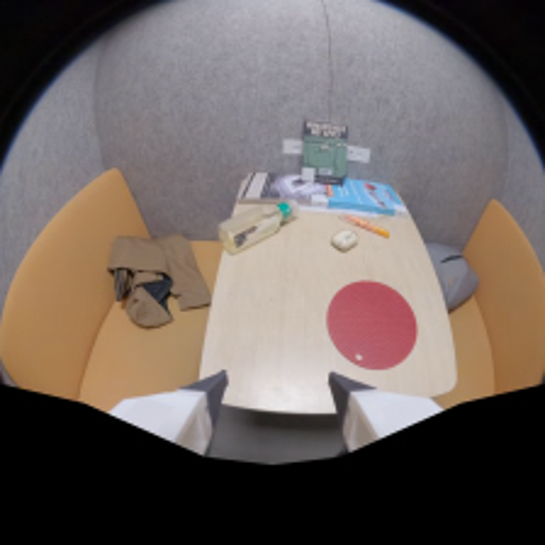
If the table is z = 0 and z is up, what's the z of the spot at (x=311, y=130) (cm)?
19.5
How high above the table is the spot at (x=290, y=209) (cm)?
4.4
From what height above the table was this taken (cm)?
30.2
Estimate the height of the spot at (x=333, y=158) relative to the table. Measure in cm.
11.2
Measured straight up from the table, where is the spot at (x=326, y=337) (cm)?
0.0
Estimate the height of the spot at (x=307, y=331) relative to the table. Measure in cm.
0.0
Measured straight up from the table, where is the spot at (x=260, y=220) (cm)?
5.0
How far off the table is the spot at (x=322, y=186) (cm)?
2.6
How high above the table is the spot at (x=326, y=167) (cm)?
8.2
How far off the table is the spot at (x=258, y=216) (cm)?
5.2
